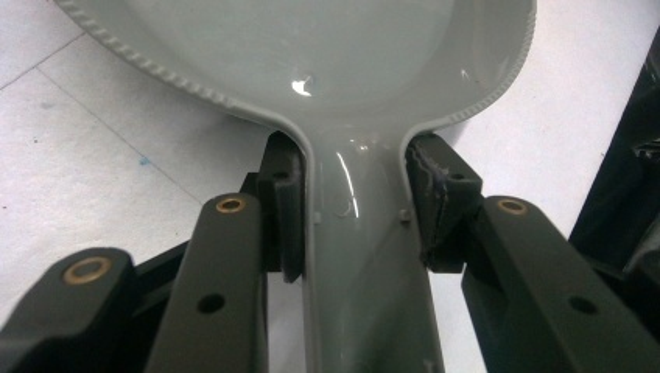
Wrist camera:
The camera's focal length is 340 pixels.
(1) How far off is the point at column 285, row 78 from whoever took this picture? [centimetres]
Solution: Maybe 11.7cm.
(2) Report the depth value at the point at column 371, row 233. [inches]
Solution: That's 3.4in.
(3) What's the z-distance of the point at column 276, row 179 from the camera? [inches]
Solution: 3.1in from the camera.
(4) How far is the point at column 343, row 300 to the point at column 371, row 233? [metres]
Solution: Estimated: 0.018m.
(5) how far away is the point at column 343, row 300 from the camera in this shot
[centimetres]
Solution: Roughly 8.2cm from the viewpoint.
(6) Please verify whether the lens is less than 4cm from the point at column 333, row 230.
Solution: No.
